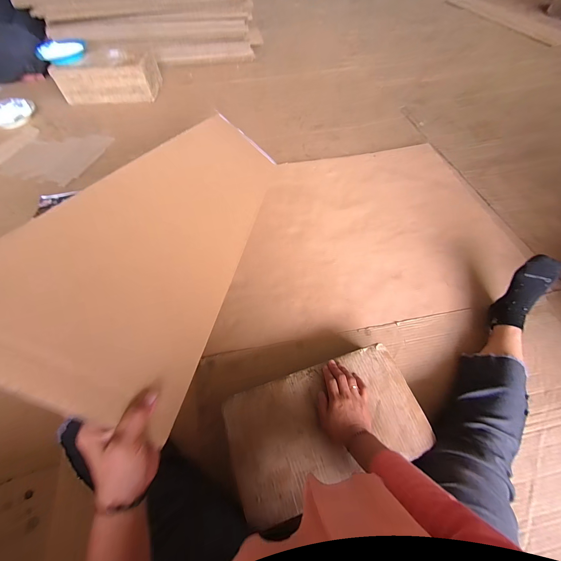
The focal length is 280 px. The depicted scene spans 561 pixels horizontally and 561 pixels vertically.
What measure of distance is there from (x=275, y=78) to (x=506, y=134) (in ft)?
3.523

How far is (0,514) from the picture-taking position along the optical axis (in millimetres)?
506

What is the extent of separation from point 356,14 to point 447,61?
818mm

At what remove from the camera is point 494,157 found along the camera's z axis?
1.087 metres

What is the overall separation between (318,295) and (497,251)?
22.37 inches

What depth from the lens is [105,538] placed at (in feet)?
0.851

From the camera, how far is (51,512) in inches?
21.05

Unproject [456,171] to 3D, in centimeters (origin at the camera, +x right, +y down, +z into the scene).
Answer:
(64.4, -39.8, 102.6)

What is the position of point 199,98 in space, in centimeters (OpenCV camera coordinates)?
(-37.8, -85.2, 131.4)

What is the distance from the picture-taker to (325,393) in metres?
0.554

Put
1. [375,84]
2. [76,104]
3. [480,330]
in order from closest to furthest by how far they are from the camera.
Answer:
[480,330]
[76,104]
[375,84]

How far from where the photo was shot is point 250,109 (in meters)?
1.235

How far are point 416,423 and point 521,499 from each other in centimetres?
25.8

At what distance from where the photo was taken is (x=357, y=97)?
136.0 cm

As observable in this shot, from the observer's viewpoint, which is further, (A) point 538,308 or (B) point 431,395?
(A) point 538,308

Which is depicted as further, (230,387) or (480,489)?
(230,387)

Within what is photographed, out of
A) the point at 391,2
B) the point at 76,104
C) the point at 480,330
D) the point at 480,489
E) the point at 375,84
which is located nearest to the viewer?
the point at 480,489

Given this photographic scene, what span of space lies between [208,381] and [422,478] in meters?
0.432

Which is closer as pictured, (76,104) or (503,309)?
(503,309)

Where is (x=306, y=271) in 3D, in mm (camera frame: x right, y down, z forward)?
(75, -26, 806)

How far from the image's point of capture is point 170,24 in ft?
4.366

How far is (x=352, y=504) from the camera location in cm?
34.9

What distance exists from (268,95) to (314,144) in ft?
1.324
